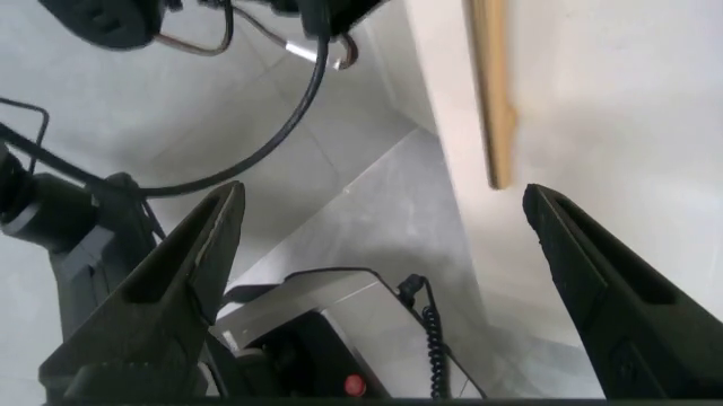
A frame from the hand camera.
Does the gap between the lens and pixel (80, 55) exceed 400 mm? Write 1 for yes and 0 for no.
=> 1
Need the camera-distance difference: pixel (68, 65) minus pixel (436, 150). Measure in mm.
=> -376
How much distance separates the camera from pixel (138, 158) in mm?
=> 669
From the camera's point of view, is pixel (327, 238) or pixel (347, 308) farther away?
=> pixel (327, 238)
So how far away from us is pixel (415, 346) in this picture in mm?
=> 664
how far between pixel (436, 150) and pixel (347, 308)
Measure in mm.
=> 440
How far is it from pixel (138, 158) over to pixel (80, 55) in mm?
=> 190
